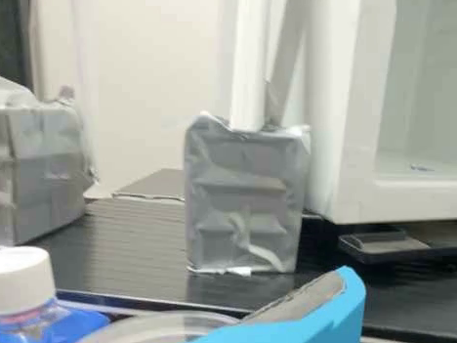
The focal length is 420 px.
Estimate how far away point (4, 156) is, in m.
0.336
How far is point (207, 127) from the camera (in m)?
0.308
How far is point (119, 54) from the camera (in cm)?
107.0
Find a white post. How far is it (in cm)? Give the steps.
Location: (245, 107)
Endpoints: (234, 59), (264, 61)
Size in pixels = sqrt((264 - 234)^2 + (61 - 59)^2) = 30 px
Physical size ≈ 2.2 cm
Depth = focal length * physical size / size in pixels = 420 * 2.2 / 30 = 30.8 cm
